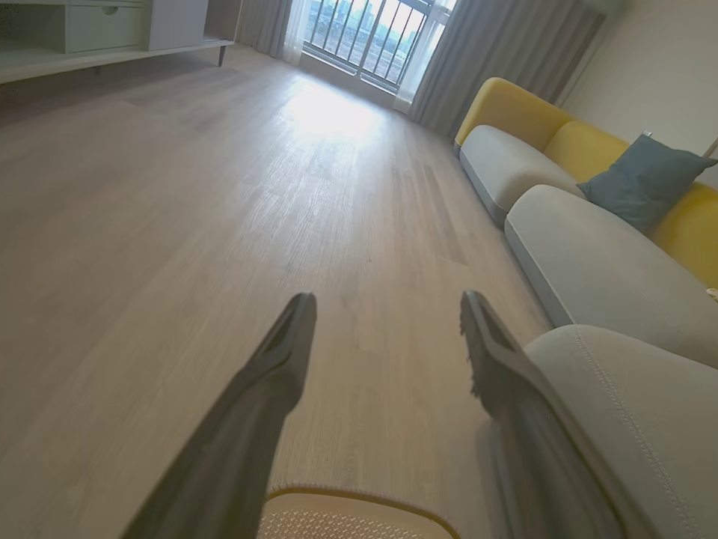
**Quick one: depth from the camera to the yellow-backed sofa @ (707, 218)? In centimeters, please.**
127.0 cm

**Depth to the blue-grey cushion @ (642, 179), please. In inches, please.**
58.5 in

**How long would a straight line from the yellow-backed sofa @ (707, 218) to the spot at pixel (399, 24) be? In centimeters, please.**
286.2 cm

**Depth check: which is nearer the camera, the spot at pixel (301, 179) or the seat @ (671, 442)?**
the seat @ (671, 442)

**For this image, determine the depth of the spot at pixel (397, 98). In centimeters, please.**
329.3 cm

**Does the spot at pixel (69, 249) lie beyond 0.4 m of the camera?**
yes

